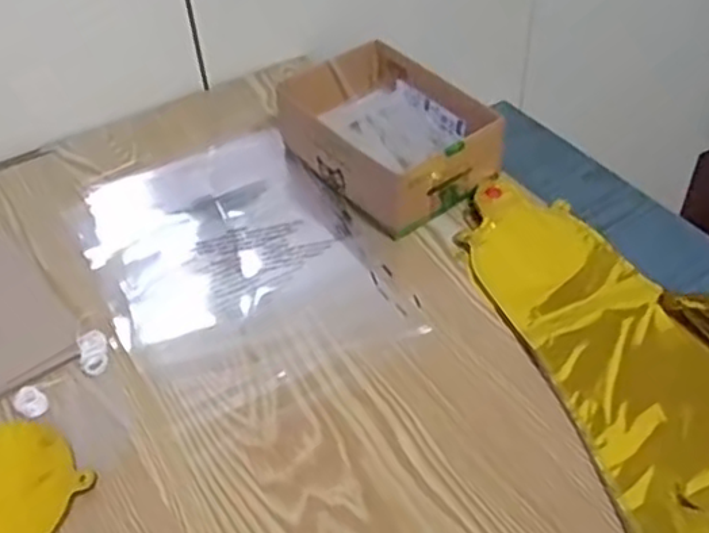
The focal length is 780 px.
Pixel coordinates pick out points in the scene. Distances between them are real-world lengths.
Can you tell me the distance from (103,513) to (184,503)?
0.05 metres

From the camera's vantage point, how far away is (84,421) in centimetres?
54.9

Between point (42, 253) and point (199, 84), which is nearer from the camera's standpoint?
point (42, 253)

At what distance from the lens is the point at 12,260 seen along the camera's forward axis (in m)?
0.68

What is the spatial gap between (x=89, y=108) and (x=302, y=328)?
38.0 cm

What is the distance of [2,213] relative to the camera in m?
0.73

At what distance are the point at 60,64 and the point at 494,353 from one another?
20.27 inches

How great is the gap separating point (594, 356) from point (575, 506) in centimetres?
12.1

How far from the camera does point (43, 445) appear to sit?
536 mm

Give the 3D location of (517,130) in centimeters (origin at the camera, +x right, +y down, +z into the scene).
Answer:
(17.0, -14.2, 81.6)

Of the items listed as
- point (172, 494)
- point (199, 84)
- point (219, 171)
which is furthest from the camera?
point (199, 84)

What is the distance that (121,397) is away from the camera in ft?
1.85

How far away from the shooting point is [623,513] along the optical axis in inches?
18.95

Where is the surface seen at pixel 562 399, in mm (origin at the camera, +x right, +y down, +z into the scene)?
(146, 94, 547)

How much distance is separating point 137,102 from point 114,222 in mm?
196

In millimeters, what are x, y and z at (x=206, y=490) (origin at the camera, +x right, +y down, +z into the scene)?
(-98, 148, 513)

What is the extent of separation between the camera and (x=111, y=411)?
0.55 metres

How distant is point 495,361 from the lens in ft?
1.89

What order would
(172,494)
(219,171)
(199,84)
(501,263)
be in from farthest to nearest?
(199,84) → (219,171) → (501,263) → (172,494)

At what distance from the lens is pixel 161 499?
50.8cm

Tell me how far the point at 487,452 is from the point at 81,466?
274 millimetres

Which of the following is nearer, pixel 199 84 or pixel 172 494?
pixel 172 494

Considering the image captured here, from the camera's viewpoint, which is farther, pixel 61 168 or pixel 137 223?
pixel 61 168
